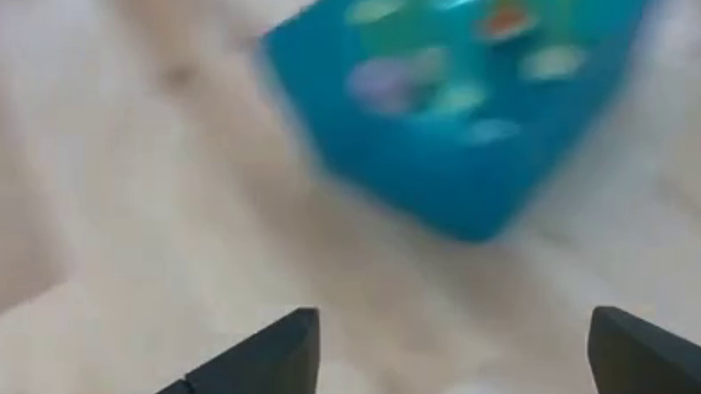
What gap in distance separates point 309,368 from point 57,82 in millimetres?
384

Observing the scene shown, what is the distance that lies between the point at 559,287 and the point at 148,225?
0.663 feet

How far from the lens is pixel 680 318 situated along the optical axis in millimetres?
213

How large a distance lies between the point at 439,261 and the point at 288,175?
99 mm

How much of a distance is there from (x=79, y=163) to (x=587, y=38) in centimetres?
29.4

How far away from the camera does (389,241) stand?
0.872 ft

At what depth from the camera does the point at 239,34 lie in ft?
1.360

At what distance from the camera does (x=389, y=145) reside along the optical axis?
0.766 ft

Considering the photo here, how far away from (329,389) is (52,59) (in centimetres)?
34.3

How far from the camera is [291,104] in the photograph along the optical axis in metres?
0.270

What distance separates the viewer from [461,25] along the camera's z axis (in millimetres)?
277

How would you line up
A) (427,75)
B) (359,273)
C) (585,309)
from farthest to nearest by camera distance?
(427,75) → (359,273) → (585,309)

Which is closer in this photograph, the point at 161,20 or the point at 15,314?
the point at 15,314

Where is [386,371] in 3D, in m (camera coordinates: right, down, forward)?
(0.014, 0.068, 0.222)

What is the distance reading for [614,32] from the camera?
23.5cm

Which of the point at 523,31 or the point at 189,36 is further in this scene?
the point at 189,36

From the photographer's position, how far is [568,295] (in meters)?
0.229

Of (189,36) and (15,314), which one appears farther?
(189,36)

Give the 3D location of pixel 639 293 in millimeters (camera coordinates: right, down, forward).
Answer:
(118, 39, 224)

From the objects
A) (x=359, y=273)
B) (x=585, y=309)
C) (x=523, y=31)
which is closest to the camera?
(x=585, y=309)

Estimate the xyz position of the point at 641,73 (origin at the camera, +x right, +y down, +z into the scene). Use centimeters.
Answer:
(16.3, -6.9, 31.4)

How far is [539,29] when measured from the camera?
0.301 m

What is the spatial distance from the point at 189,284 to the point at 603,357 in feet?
0.691
